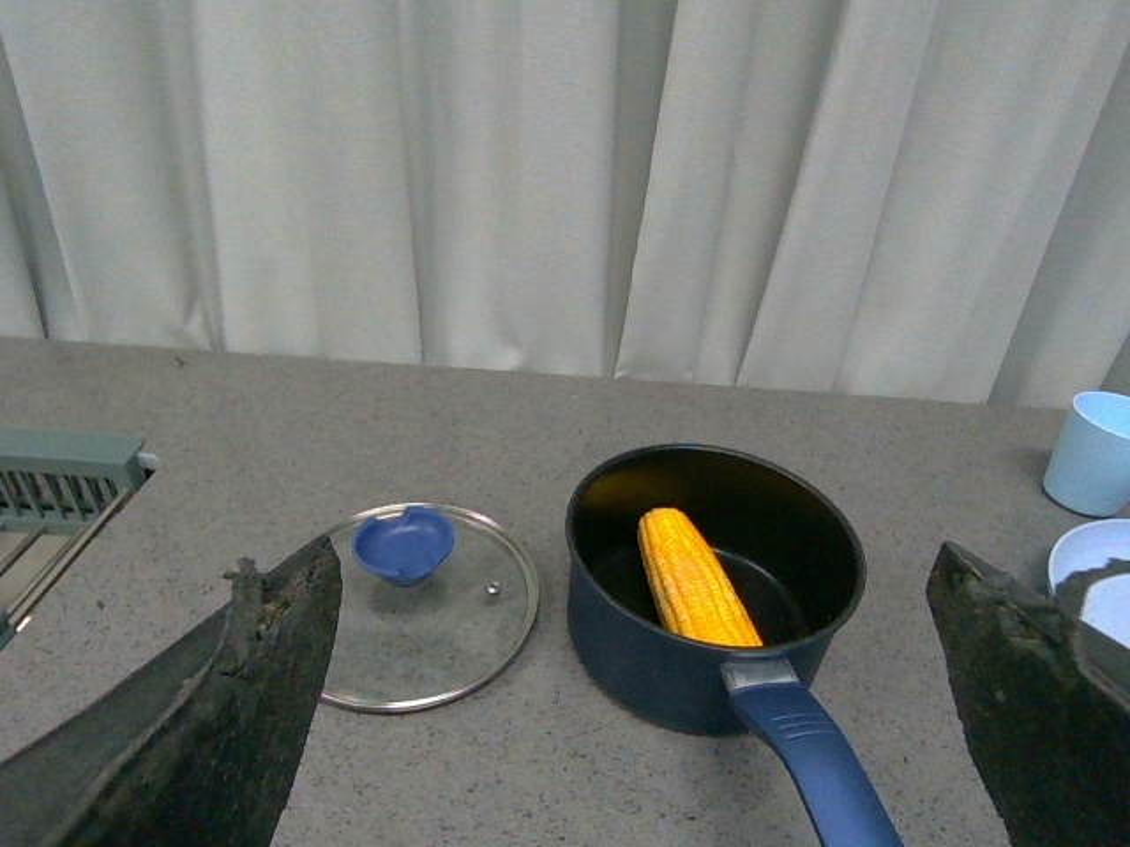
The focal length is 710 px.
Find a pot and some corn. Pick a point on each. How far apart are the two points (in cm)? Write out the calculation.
Pot: pixel (790, 554), depth ≈ 46.1 cm
Corn: pixel (700, 607), depth ≈ 38.7 cm
Gap across the image ≈ 7.5 cm
Depth gap = 46.1 - 38.7 = 7.4 cm
Straight-line distance = √(gap across the image² + depth gap²) = √(7.5² + 7.4²) = 10.5 cm
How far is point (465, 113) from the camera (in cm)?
59.4
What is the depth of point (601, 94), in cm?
56.8
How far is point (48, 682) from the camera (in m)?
0.397
